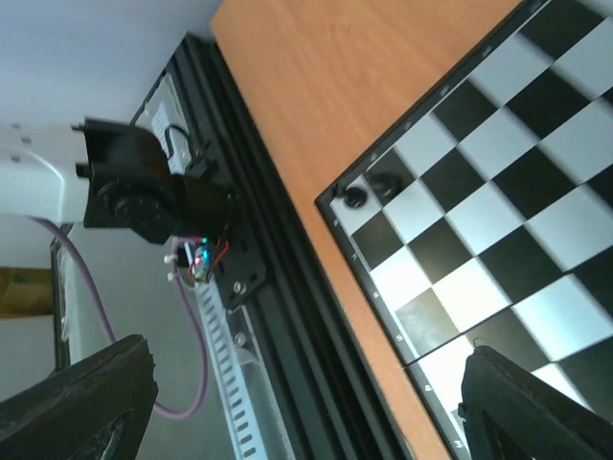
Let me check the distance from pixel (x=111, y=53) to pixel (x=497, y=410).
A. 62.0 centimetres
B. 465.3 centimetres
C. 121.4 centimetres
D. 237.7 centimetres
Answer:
A
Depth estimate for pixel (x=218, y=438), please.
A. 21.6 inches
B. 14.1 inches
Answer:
B
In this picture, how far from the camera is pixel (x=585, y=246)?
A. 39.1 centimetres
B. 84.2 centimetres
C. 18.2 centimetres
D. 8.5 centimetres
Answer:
C
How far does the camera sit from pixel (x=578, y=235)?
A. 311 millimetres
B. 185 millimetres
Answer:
B
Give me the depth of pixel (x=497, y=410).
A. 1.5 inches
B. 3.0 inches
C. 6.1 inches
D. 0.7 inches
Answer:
B
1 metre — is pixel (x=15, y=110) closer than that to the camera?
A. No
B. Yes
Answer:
B
